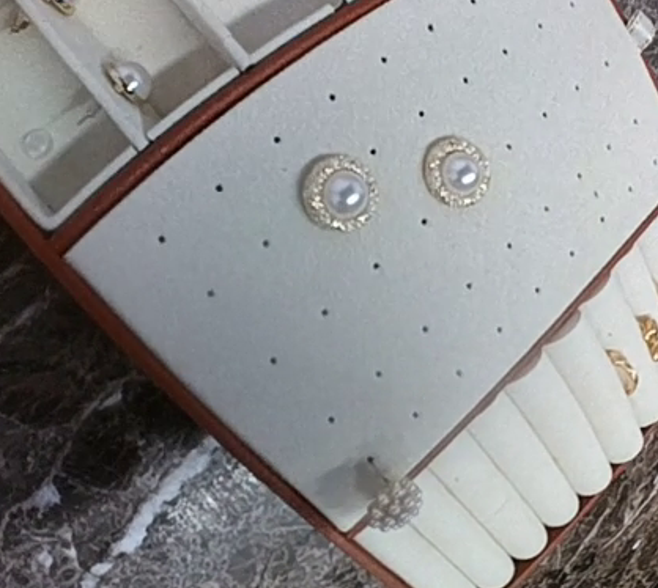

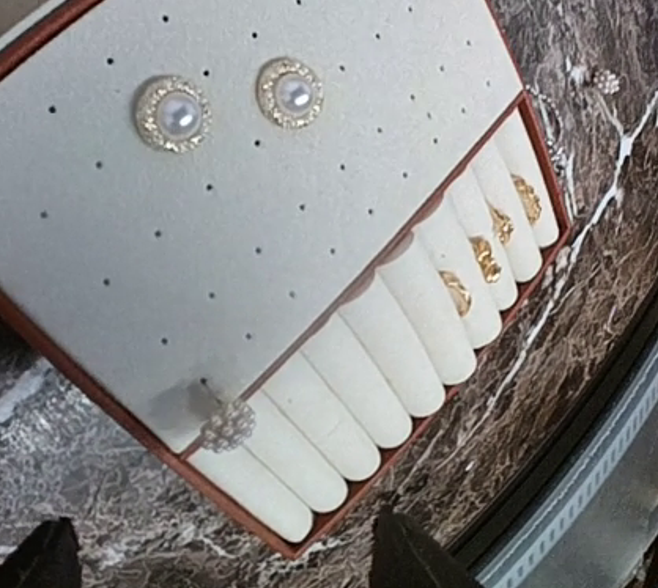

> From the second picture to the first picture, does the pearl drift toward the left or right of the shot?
Right
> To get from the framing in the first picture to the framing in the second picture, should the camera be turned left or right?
Right
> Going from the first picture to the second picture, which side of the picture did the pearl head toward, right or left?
Left
